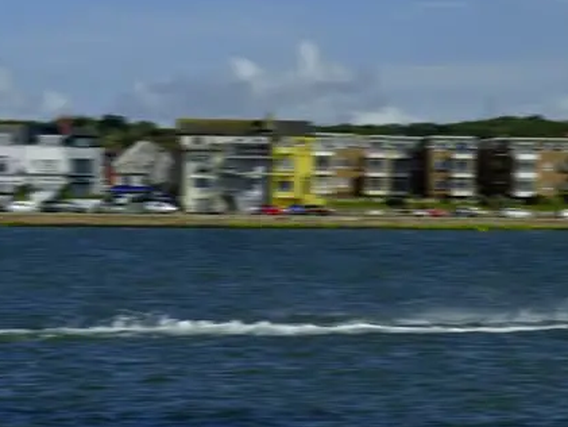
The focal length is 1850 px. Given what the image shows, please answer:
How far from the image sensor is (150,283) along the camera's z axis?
1841 inches

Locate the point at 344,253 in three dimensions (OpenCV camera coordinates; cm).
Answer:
(236, 155, 7167)

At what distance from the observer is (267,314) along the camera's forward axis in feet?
111

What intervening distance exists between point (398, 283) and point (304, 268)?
9.71 meters

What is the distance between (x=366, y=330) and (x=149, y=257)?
38019 mm

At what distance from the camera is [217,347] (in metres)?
25.0

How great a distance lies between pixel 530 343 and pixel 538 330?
102 inches

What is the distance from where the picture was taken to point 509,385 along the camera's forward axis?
2038 centimetres

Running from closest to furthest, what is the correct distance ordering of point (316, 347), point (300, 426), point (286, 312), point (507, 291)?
point (300, 426)
point (316, 347)
point (286, 312)
point (507, 291)

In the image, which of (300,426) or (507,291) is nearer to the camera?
(300,426)

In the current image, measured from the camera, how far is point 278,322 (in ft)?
102

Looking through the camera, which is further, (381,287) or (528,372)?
(381,287)

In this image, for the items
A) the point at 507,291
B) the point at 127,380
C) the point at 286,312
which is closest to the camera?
the point at 127,380

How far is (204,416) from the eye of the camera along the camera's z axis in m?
17.4

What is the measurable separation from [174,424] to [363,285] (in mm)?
29060

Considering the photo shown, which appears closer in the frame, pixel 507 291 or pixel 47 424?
pixel 47 424

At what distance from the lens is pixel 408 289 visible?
43.9 metres

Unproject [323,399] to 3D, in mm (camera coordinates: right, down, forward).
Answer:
(404, 1909, 19002)

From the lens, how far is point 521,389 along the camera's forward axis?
65.5 ft

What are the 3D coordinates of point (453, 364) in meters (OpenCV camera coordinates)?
(2.12, 1.88, 22.94)

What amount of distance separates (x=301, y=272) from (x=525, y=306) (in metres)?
16.7

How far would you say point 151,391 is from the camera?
19.7 m

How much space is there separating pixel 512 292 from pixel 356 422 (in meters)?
27.5
